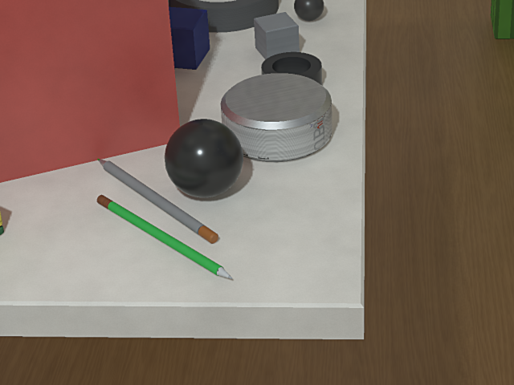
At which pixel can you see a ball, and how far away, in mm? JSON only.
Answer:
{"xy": [203, 158], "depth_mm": 891}

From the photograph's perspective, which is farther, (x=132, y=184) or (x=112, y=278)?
(x=132, y=184)

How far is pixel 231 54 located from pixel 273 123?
0.190 meters

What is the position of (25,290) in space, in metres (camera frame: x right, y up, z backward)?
(-0.153, -0.065, -0.844)

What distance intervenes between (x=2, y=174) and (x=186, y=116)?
0.159 m

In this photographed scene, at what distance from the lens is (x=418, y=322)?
7.004ft

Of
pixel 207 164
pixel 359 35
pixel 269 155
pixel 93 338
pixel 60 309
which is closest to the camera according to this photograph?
pixel 60 309

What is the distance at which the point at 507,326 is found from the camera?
2.113 meters

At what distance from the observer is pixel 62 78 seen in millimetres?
933

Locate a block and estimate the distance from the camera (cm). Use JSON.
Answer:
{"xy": [275, 34], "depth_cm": 108.9}

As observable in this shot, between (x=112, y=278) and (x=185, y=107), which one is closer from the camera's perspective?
(x=112, y=278)

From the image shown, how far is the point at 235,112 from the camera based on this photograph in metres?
0.959

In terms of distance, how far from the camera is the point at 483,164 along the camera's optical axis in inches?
99.88

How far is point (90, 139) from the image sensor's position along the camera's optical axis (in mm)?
968

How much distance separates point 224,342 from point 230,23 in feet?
3.432

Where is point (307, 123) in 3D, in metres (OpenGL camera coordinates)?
(0.037, 0.051, -0.949)

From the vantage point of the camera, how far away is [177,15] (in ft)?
3.599

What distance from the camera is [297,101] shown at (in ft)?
3.179

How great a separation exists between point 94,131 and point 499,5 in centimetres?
212.2
